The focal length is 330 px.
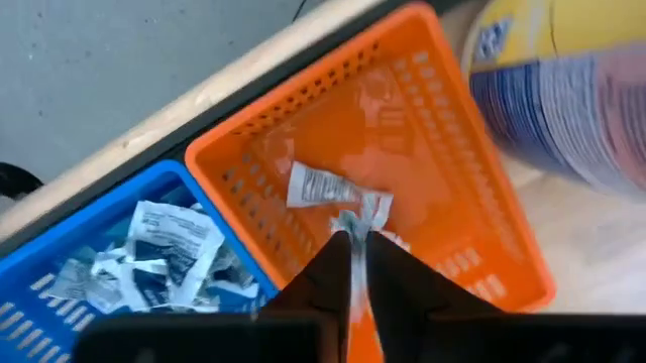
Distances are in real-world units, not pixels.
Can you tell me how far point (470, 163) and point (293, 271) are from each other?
99mm

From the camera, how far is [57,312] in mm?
193

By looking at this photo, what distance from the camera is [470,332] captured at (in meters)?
0.04

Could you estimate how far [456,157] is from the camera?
0.17 meters

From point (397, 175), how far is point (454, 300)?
0.13 m

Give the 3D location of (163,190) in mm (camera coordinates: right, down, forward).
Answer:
(-88, 3, 177)

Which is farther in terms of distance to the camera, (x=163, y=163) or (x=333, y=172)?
(x=333, y=172)

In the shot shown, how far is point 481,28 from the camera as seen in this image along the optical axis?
15.3cm

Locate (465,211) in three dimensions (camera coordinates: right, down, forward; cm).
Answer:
(8.2, 1.5, 19.2)

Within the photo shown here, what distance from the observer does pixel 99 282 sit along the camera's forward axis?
0.19 m

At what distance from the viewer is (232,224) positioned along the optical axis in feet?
0.46

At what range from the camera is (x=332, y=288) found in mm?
67

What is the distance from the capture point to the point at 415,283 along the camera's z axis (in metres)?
0.07

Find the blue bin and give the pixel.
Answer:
(61, 292)

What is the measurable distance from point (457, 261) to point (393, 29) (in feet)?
0.46

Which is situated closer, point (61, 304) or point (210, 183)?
point (210, 183)

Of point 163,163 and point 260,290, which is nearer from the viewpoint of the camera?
point 163,163

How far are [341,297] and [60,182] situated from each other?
20.8cm

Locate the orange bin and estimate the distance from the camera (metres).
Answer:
[474, 182], 0.161 metres
